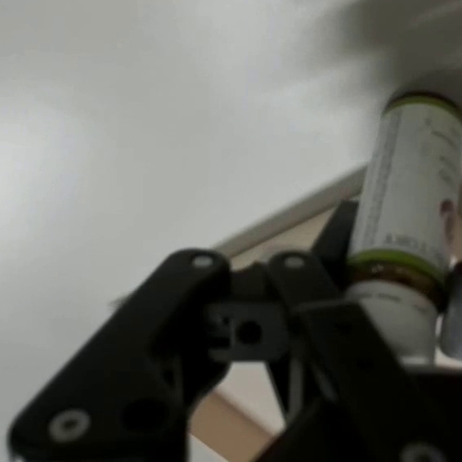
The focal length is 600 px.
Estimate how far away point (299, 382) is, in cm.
10.1
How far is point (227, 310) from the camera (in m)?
0.118
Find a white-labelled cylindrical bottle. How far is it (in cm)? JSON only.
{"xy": [411, 177], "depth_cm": 14.6}
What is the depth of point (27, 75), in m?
0.211
